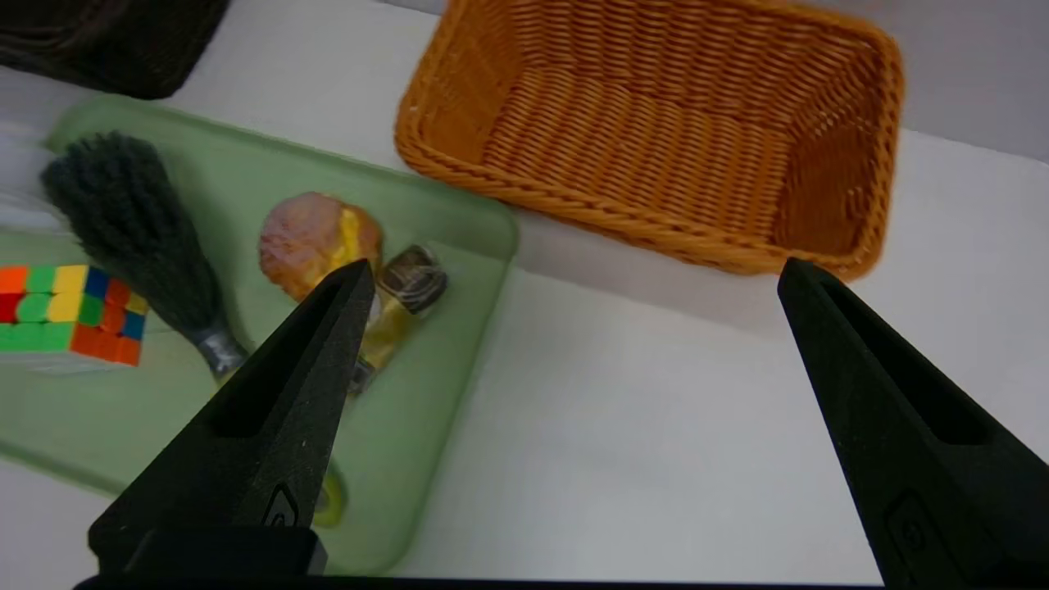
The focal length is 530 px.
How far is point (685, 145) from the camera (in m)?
0.40
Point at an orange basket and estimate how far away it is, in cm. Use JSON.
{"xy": [656, 138], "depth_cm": 40.5}
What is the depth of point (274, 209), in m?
0.34
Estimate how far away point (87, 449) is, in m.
0.34
